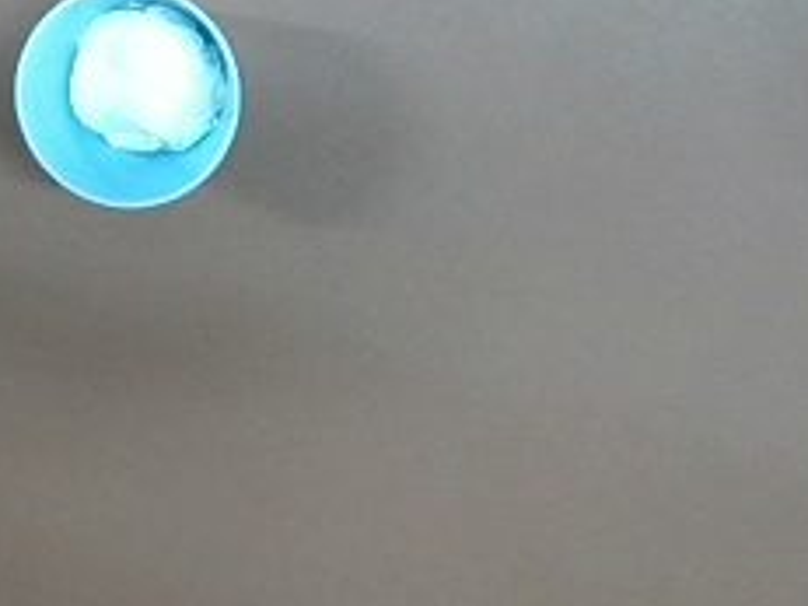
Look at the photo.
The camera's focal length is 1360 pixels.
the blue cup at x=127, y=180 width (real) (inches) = 3.4
